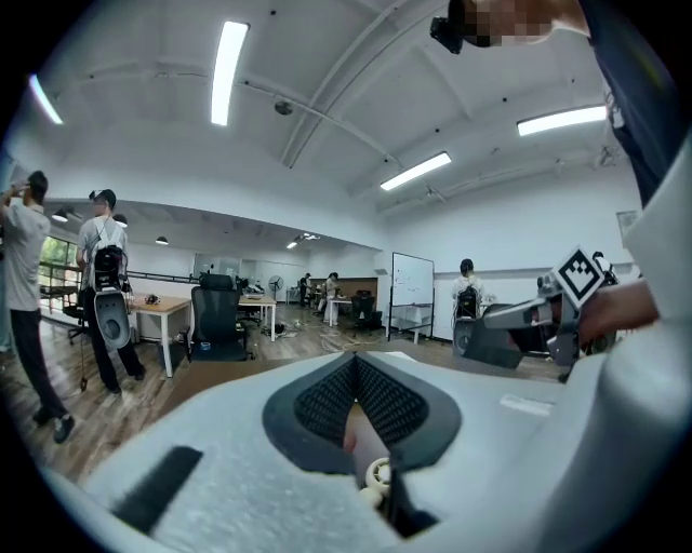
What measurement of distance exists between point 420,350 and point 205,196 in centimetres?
341.8

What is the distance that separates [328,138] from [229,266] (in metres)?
4.35

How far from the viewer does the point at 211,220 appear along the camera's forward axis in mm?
3771

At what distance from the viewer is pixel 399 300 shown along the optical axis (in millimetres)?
2673

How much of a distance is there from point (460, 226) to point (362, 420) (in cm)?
353.8

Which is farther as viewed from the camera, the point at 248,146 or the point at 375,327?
the point at 375,327

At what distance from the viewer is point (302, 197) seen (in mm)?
2952

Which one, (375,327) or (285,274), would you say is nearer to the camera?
(375,327)

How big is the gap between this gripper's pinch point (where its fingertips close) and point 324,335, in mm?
3559

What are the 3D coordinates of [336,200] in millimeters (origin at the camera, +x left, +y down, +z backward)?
(324, -1602, -3415)

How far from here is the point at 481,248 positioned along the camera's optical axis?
2.52 meters

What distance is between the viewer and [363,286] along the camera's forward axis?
4.69 meters

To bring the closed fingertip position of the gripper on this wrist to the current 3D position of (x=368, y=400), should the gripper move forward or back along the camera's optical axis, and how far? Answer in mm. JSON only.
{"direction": "back", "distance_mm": 21}

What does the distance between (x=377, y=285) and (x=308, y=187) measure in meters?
2.87

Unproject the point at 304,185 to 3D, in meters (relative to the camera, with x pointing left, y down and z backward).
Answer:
(0.942, -1.757, -2.971)

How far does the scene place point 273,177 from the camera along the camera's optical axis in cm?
260.4

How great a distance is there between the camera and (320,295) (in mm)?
5097

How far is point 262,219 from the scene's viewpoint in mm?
2539

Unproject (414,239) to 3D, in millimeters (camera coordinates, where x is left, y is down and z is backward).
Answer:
(-1483, -792, -3658)

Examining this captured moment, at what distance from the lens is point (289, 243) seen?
515.6cm

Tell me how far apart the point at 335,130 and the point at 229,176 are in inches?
75.45

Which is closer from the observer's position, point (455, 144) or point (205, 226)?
point (455, 144)

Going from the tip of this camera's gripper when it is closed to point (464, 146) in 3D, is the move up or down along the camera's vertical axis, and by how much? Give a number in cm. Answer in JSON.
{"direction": "up", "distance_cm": 200.0}

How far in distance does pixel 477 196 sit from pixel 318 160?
3.15 metres

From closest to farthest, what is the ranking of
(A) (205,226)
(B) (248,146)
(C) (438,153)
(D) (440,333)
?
1. (C) (438,153)
2. (B) (248,146)
3. (D) (440,333)
4. (A) (205,226)

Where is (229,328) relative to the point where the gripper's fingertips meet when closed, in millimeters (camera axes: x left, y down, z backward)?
(1290, 540, -1330)

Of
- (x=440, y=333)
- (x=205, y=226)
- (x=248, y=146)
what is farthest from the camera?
(x=205, y=226)
